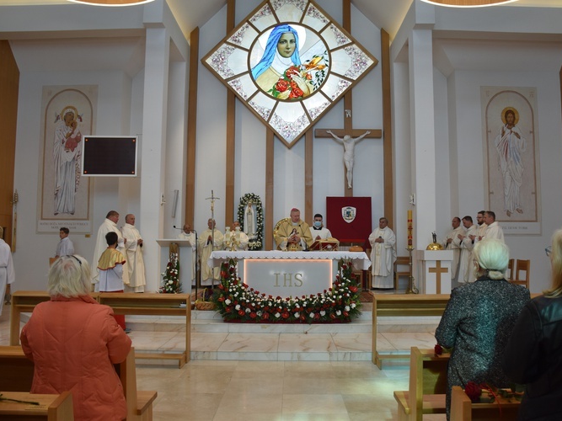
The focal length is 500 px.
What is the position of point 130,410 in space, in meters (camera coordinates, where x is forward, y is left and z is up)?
(2.85, 0.86, -1.14)

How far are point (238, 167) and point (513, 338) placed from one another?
10.5 meters

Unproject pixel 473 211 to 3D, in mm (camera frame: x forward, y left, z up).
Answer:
(11036, -4311, -29)

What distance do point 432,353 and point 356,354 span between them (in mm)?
2755

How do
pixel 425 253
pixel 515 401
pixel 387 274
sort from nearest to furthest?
pixel 515 401
pixel 425 253
pixel 387 274

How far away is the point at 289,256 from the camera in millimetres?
7483

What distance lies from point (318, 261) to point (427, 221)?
2.97 metres

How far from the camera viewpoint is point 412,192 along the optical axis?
9798 mm

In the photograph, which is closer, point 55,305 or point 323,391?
point 55,305

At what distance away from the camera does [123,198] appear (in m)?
11.2

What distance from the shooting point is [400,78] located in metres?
11.7

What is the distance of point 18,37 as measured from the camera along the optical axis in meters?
10.3

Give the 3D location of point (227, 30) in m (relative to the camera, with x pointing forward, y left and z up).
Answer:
(12.16, 1.29, 4.38)

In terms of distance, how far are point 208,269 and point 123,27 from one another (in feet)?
17.2

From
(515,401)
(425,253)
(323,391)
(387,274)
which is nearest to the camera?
(515,401)

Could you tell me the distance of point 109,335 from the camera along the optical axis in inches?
97.2

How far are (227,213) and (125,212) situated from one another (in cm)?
227

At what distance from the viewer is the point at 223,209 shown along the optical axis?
11828 millimetres

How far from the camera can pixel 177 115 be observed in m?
11.7

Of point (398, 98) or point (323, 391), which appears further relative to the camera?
point (398, 98)

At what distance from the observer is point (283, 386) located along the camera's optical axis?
4.73 metres

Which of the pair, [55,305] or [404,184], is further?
[404,184]

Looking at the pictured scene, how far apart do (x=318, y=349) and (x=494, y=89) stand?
810cm
